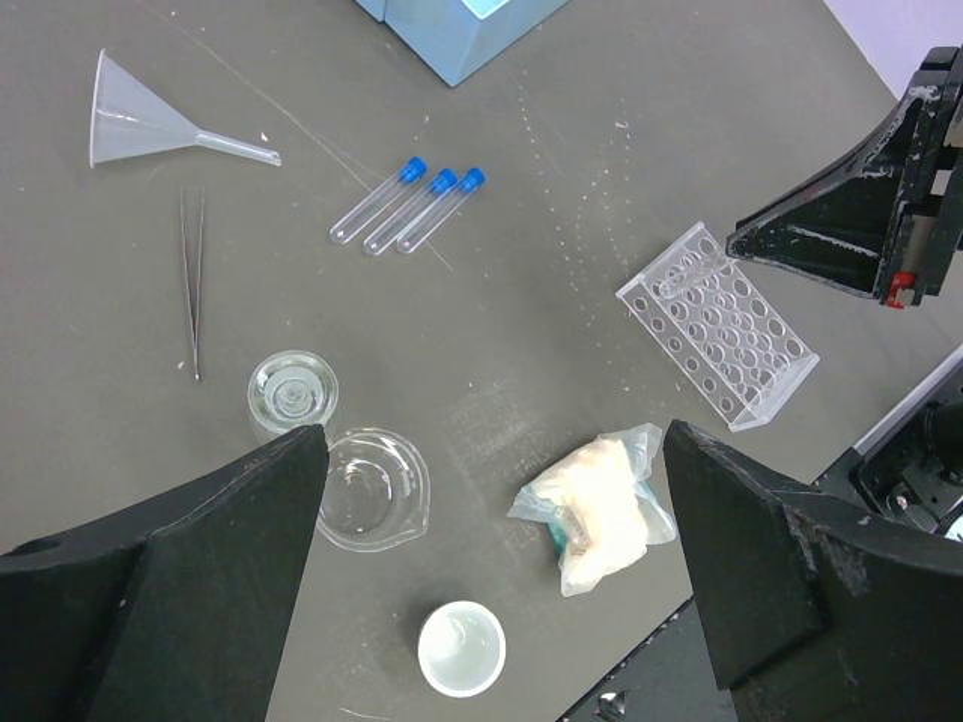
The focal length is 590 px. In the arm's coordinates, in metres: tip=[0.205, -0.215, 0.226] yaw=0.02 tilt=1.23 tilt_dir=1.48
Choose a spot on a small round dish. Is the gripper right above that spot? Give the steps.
Small round dish: pixel (376, 497)
Where the gripper would land: (390, 512)
Offset right in the picture ≈ -0.008 m
Offset up in the picture ≈ 0.009 m
Picture right, in the arm's axes = (cos(yaw), sin(yaw)) = (cos(0.02), sin(0.02)) = (1.000, 0.020)
Picture up, in the arm's axes = (-sin(yaw), cos(yaw)) = (-0.020, 1.000)
Move = offset right × picture right + offset up × picture up = -0.008 × (1.000, 0.020) + 0.009 × (-0.020, 1.000) = (-0.008, 0.009) m
New position = tip + move = (0.205, -0.215) + (-0.008, 0.009) = (0.197, -0.206) m
Distance to move = √((-0.008)² + 0.009²) = 0.012 m
Lined up (within 0.02 m)? 0.012 < 0.02, so yes
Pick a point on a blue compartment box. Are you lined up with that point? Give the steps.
Blue compartment box: pixel (456, 36)
Where the gripper would land: (390, 512)
Offset right in the picture ≈ 0.018 m
Offset up in the picture ≈ 0.308 m
Picture right, in the arm's axes = (cos(yaw), sin(yaw)) = (cos(0.02), sin(0.02)) = (1.000, 0.020)
Picture up, in the arm's axes = (-sin(yaw), cos(yaw)) = (-0.020, 1.000)
Move = offset right × picture right + offset up × picture up = 0.018 × (1.000, 0.020) + 0.308 × (-0.020, 1.000) = (0.012, 0.308) m
New position = tip + move = (0.205, -0.215) + (0.012, 0.308) = (0.217, 0.093) m
Distance to move = √(0.012² + 0.308²) = 0.308 m
Lined up (within 0.02 m)? 0.308 ≥ 0.02, so no
